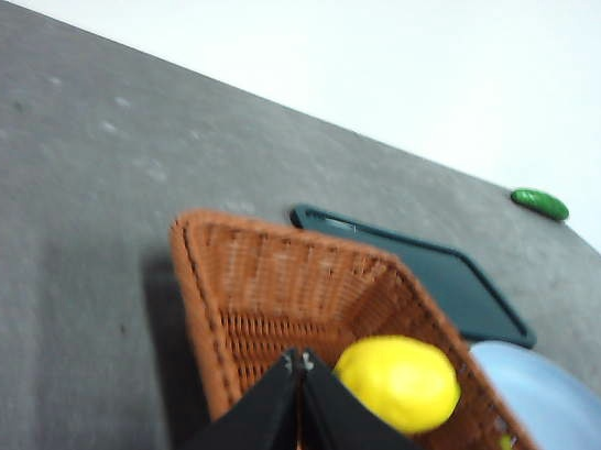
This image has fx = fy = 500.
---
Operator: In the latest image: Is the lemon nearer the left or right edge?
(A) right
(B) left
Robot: A
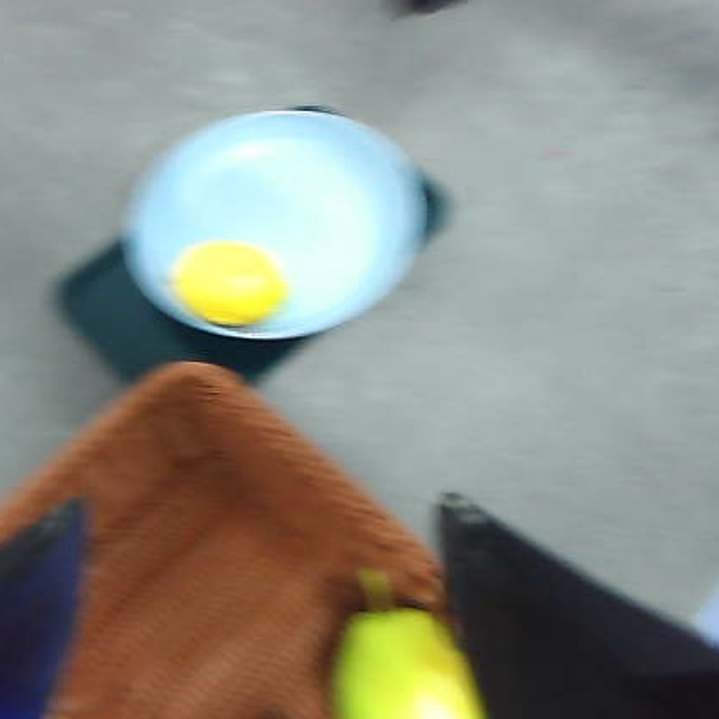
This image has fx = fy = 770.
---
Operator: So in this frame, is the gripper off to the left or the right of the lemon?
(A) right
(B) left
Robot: A
